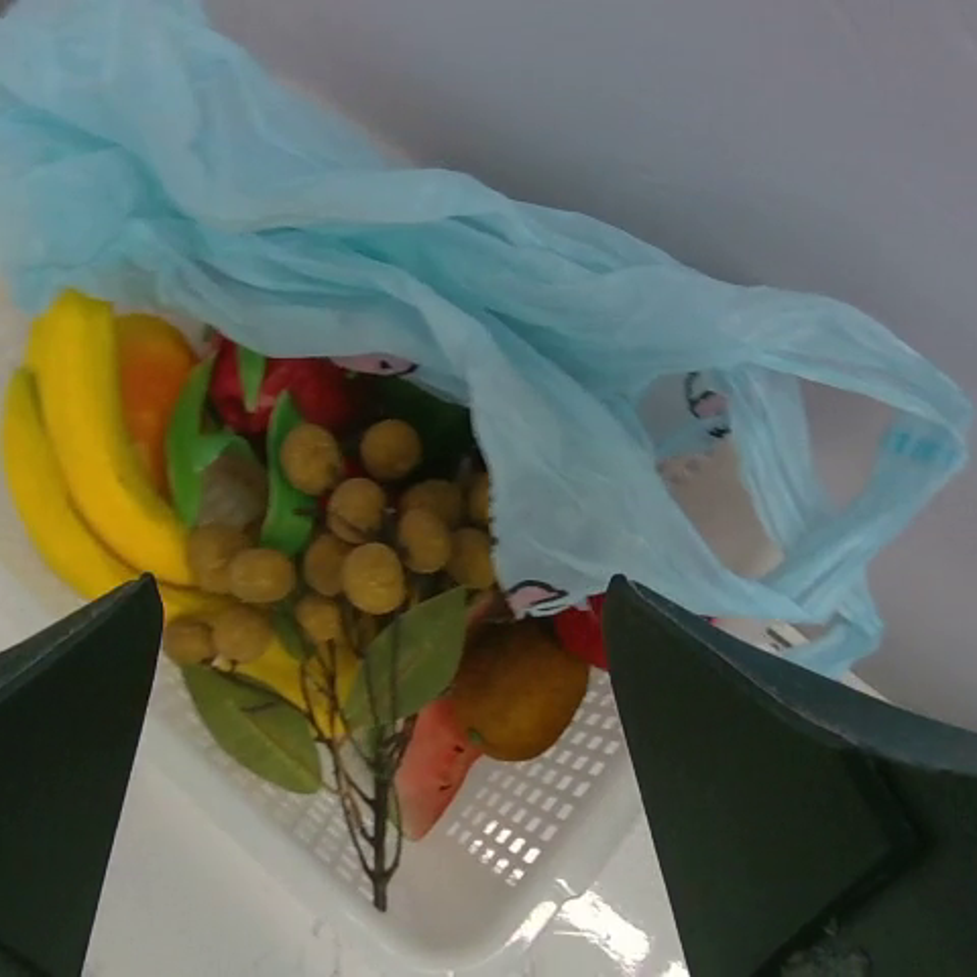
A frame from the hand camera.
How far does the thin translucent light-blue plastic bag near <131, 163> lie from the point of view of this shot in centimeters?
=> 29.8
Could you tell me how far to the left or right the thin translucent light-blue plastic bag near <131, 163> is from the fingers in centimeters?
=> 9.3 left
